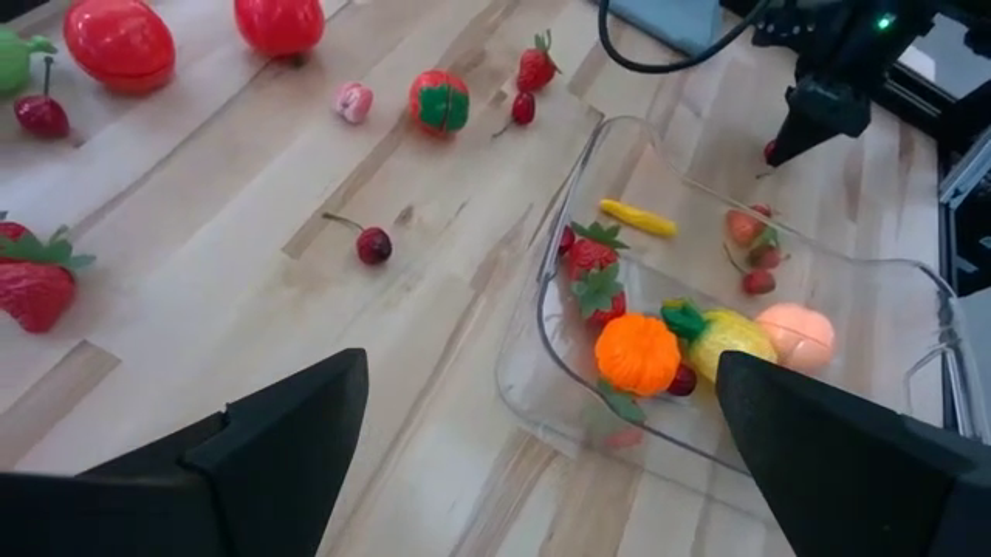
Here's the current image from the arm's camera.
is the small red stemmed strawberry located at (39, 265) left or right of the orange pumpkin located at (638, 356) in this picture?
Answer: Left
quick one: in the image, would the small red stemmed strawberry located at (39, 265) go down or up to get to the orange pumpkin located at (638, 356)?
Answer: Down
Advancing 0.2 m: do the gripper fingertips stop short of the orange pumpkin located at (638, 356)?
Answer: No
